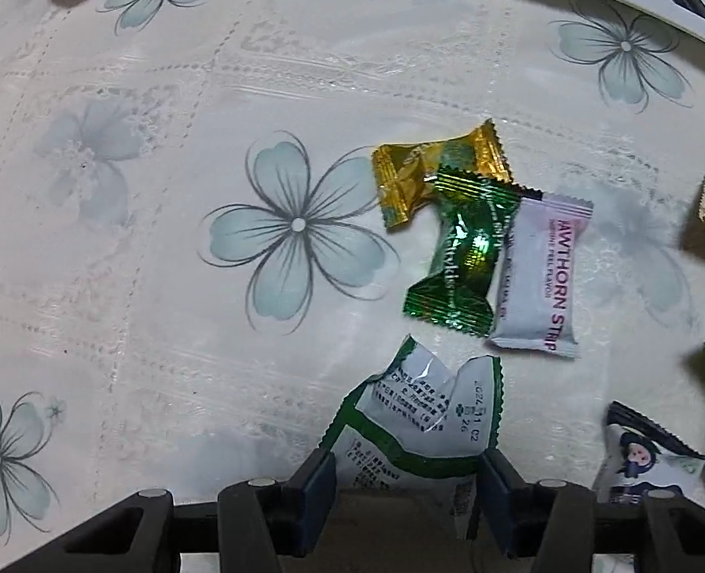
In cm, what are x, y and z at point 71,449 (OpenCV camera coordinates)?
(-12.7, 6.7, 18.8)

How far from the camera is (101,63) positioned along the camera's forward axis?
0.744 ft

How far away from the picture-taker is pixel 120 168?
0.696ft

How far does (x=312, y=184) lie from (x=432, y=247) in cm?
5.6

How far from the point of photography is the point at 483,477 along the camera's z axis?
0.126 metres

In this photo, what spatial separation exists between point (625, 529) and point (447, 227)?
12.4 cm

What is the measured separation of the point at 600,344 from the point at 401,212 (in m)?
0.095

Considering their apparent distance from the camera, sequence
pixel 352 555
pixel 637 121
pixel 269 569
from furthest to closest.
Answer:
pixel 637 121, pixel 352 555, pixel 269 569

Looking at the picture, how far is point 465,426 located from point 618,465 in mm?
67

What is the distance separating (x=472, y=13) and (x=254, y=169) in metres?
0.130

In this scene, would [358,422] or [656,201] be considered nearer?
[358,422]

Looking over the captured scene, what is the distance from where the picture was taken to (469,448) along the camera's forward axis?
0.139 metres

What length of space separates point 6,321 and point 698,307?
323 mm

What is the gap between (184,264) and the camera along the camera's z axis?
0.655 ft

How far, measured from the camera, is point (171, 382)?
190 millimetres

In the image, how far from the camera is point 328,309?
19.1 cm

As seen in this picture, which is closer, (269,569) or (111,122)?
(269,569)

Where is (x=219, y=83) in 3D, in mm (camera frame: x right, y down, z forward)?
(-64, -96, 216)

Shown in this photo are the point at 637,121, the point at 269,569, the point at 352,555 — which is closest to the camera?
the point at 269,569

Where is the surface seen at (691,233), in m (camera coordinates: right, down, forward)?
(0.151, -0.029, 0.187)

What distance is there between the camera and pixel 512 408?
0.178 m

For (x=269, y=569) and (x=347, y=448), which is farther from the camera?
(x=347, y=448)

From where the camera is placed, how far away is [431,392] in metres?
0.150
